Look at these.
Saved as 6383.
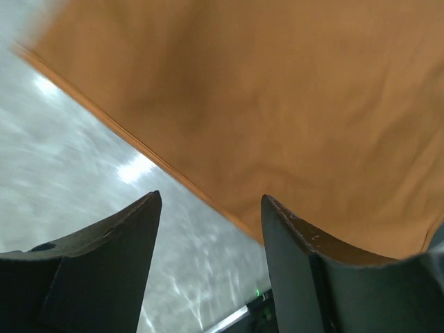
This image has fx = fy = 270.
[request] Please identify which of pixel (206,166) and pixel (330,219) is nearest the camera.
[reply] pixel (206,166)
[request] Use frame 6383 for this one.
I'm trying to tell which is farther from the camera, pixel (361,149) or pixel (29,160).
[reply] pixel (361,149)
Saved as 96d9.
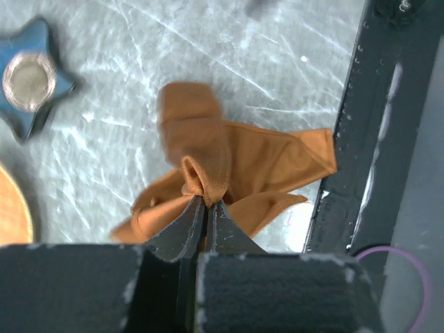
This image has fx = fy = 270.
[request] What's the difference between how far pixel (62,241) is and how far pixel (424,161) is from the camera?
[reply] 2.9 inches
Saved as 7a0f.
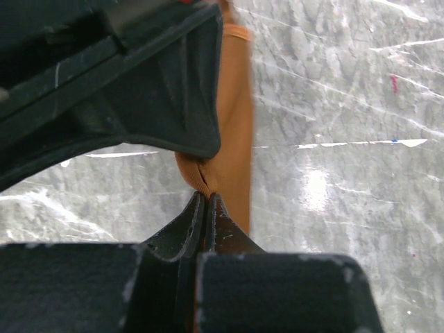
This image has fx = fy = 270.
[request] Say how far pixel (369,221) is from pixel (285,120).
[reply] 4.5 inches
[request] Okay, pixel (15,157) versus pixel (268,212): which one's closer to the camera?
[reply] pixel (15,157)
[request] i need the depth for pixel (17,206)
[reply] 9.6 inches
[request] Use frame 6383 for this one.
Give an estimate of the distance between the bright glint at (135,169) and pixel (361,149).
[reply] 9.6 inches
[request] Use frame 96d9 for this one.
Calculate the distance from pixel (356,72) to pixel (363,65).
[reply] 0.6 inches
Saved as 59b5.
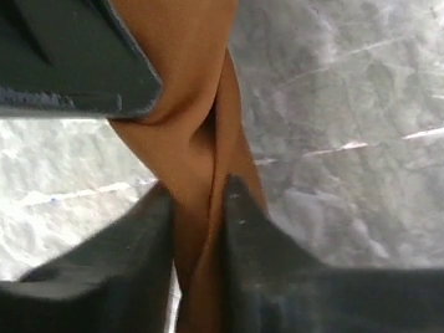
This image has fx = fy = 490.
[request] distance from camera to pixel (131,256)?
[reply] 3.5 inches
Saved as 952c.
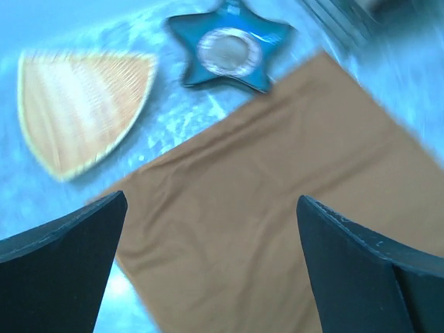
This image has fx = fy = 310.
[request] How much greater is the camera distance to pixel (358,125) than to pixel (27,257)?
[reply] 16.7 inches
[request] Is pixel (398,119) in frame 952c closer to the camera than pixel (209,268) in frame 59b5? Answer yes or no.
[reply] no
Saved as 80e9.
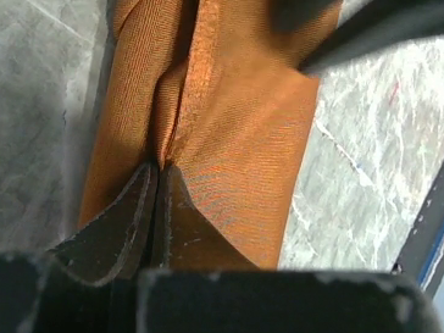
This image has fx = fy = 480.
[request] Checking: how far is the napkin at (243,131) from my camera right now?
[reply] 6.5 inches
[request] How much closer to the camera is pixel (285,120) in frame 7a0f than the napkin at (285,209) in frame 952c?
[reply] 8.7 inches
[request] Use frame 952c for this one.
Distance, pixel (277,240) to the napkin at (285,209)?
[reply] 1.9 inches
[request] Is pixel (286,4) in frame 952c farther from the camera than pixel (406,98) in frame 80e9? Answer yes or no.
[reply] yes
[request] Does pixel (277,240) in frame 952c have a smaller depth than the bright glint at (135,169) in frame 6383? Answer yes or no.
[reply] no
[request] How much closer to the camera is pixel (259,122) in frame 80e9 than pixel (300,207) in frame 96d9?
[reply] 10.5 inches
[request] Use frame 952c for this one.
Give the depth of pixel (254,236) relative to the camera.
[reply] 17.1 inches
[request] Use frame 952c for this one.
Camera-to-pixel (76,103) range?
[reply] 19.0 inches
